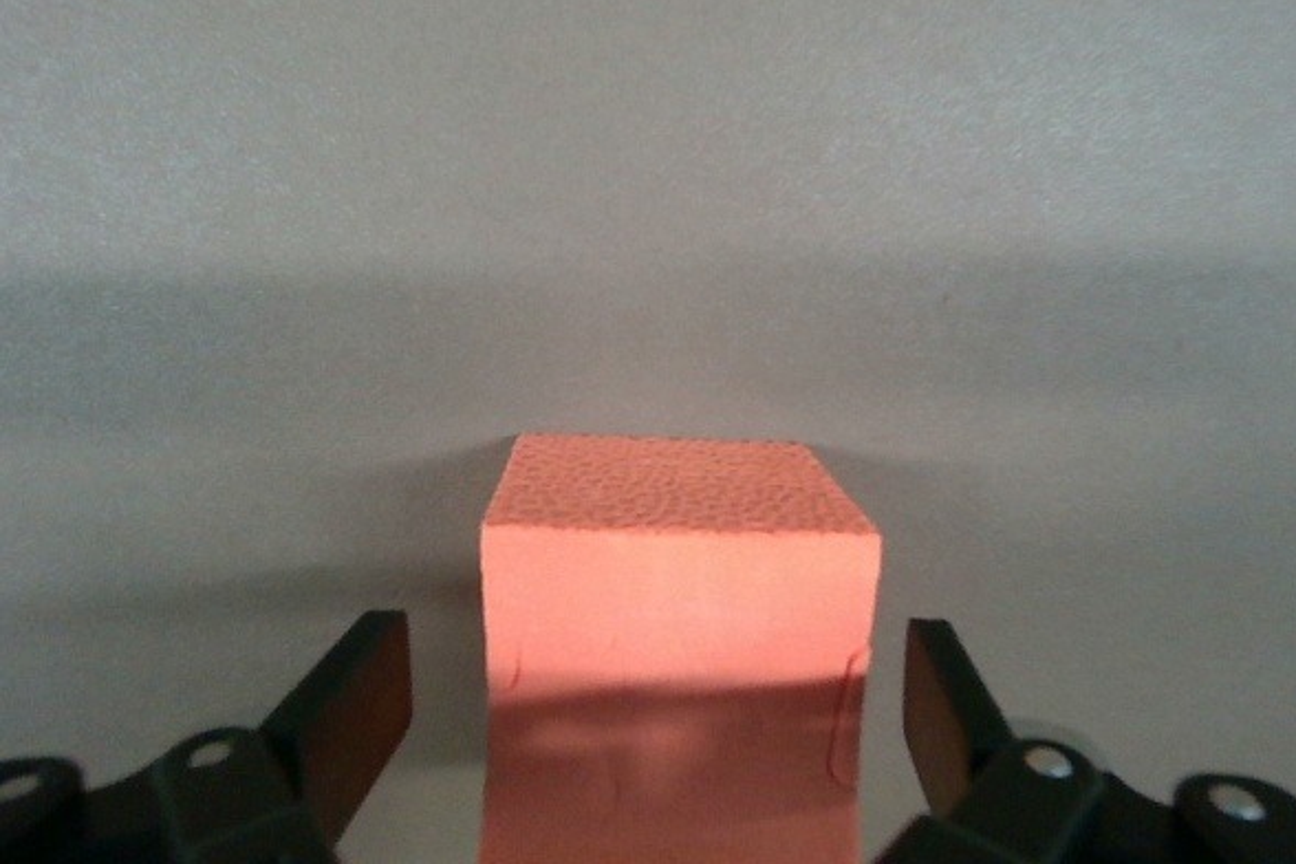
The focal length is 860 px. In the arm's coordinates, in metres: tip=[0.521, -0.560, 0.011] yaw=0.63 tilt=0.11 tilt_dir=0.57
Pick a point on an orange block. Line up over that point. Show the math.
Orange block: pixel (679, 624)
Going straight down, the gripper lands at: (658, 667)
Error right in the image: about 0.001 m
Error up in the image: about 0.029 m
Image right, in the arm's axes = (cos(yaw), sin(yaw)) = (cos(0.63), sin(0.63)) = (0.808, 0.589)
Image up, in the arm's axes = (-sin(yaw), cos(yaw)) = (-0.589, 0.808)
Move = error right * image right + error up * image up = 0.001 * (0.808, 0.589) + 0.029 * (-0.589, 0.808) = (-0.016, 0.024) m
New position = tip + move = (0.521, -0.560) + (-0.016, 0.024) = (0.505, -0.536) m
Length of the move = sqrt((-0.016)^2 + 0.024^2) = 0.029 m
Lined up before the move (within 0.02 m)? 0.029 >= 0.02, so no
